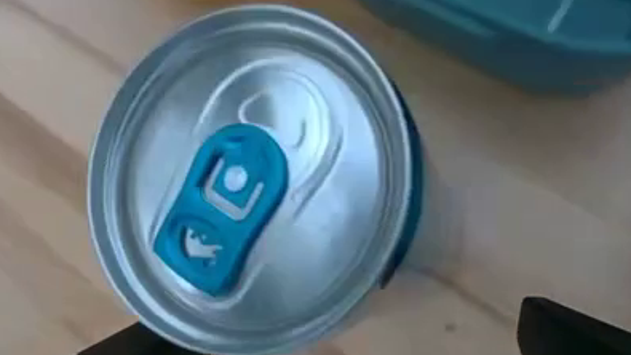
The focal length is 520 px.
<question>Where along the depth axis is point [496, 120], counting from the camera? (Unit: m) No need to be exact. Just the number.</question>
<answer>0.20</answer>
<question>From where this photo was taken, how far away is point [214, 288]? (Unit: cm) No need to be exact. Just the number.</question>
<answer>8</answer>
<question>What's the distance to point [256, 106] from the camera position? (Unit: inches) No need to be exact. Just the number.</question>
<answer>3</answer>
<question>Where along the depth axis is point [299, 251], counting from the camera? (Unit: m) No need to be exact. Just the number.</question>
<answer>0.08</answer>
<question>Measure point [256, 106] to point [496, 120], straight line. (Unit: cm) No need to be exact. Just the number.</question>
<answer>14</answer>
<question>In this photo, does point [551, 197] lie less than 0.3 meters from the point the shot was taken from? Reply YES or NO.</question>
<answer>YES</answer>
